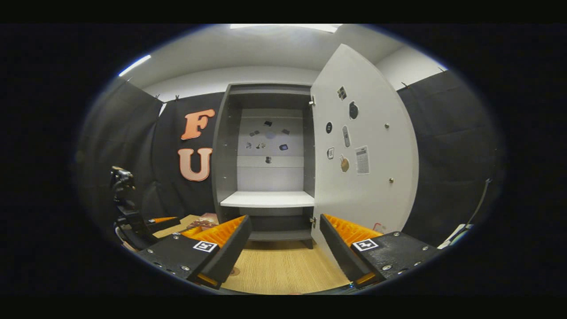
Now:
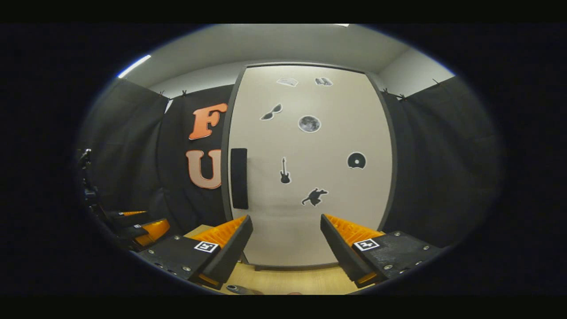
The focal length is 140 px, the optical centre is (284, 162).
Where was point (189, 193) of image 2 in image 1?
[179, 186]
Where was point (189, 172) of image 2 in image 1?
[180, 167]
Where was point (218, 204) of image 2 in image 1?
[205, 195]
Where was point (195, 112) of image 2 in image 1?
[186, 116]
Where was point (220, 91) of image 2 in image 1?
[210, 97]
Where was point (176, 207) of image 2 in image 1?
[167, 199]
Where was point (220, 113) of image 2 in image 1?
[208, 118]
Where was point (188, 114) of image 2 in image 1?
[181, 117]
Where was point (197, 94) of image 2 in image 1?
[188, 99]
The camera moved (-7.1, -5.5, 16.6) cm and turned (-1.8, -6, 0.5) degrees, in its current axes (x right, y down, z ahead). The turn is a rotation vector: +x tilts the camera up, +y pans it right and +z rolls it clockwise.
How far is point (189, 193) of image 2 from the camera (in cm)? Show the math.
In image 1: (179, 186)
Lens distortion: too large to triangulate
Depth by eye ≈ 85.0 cm
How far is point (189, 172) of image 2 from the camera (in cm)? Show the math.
In image 1: (180, 167)
Lens distortion: too large to triangulate
Depth by eye ≈ 83.8 cm
